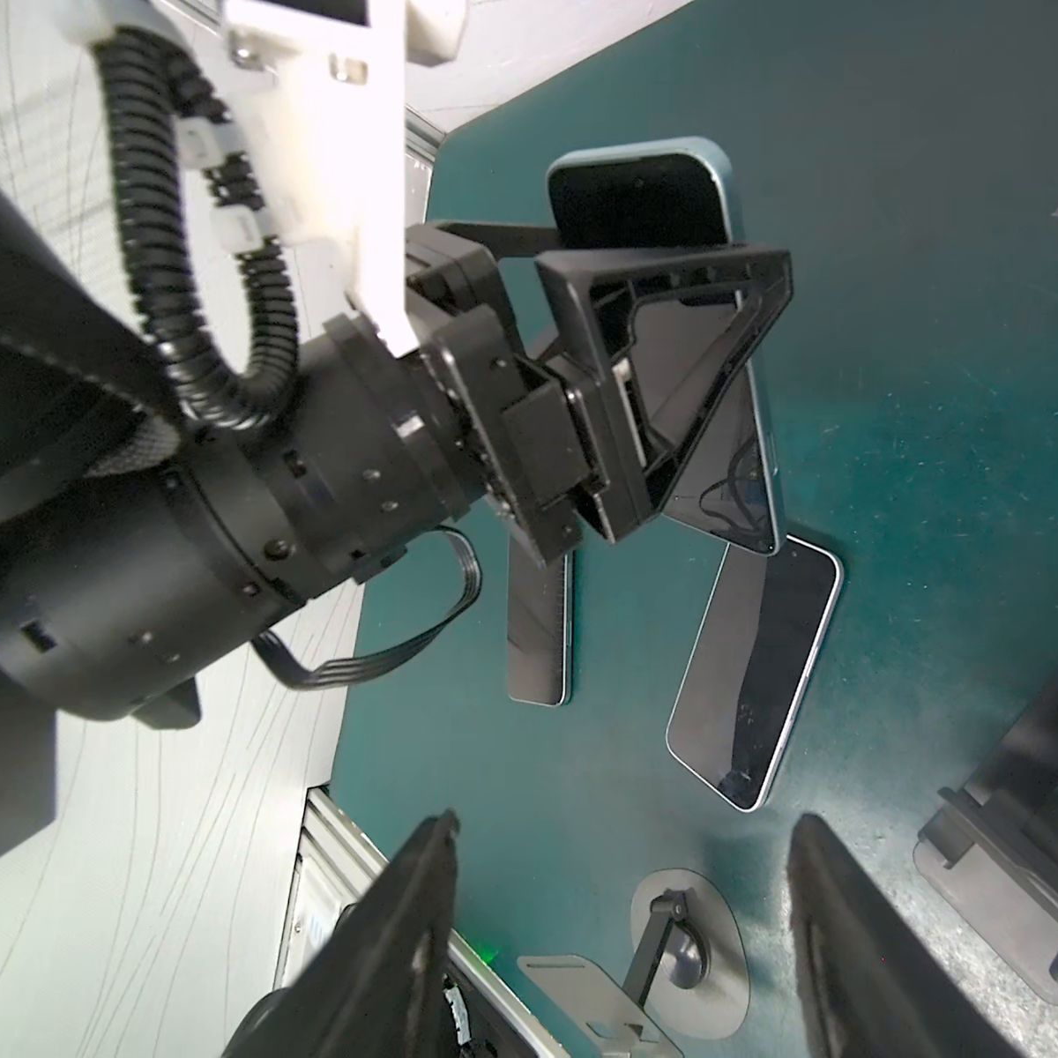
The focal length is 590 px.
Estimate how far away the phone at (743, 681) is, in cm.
33.3
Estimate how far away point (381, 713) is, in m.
0.62
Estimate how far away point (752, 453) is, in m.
0.22
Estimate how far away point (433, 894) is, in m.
0.08
